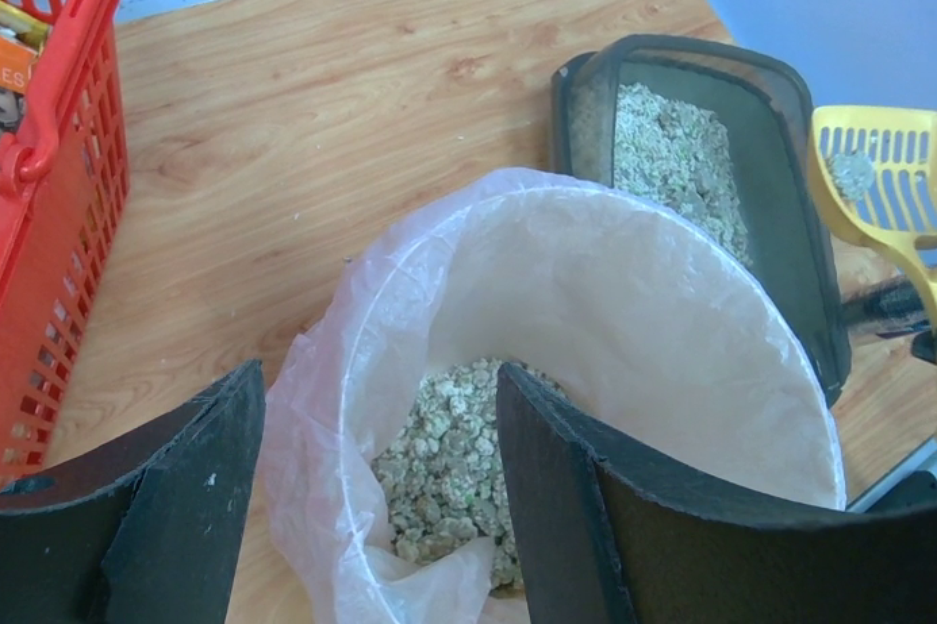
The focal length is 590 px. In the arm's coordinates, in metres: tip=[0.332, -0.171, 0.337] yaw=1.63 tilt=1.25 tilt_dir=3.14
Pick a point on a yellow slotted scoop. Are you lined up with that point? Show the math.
Yellow slotted scoop: pixel (878, 145)
Spot straight below the gripper: (341, 420)
Error right in the picture ≈ 0.362 m
Error up in the picture ≈ 0.203 m
Picture right, in the arm's axes = (cos(yaw), sin(yaw)) = (cos(1.63), sin(1.63)) = (-0.059, 0.998)
Picture up, in the arm's axes = (-sin(yaw), cos(yaw)) = (-0.998, -0.059)
Move = error right × picture right + error up × picture up = 0.362 × (-0.059, 0.998) + 0.203 × (-0.998, -0.059) = (-0.224, 0.349) m
New position = tip + move = (0.332, -0.171) + (-0.224, 0.349) = (0.108, 0.178) m
Length of the move = √((-0.224)² + 0.349²) = 0.415 m
Lined up (within 0.02 m)? 0.415 ≥ 0.02, so no
